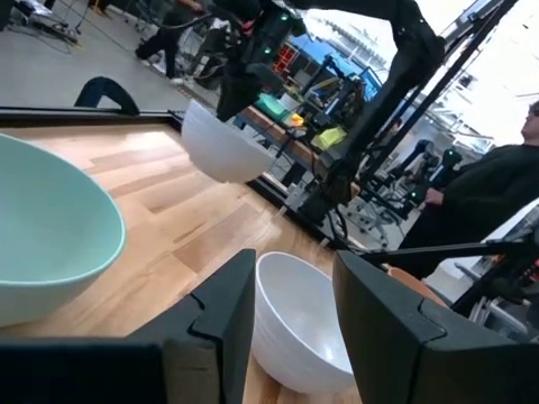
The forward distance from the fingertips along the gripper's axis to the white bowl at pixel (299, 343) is 143mm.
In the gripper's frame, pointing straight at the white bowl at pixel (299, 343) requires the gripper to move down.
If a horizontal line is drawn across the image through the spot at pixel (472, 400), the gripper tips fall above it.
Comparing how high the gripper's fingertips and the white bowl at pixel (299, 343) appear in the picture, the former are higher.
